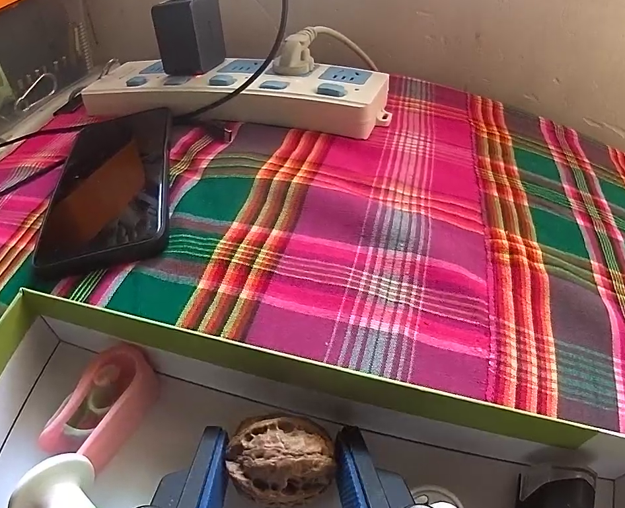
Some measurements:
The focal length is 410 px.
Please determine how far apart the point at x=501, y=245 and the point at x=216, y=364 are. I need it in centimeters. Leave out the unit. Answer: 15.5
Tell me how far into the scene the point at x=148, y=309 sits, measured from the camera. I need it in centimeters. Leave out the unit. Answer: 16.2
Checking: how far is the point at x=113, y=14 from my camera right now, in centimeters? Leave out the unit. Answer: 39.1
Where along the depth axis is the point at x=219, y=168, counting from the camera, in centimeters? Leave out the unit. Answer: 23.7
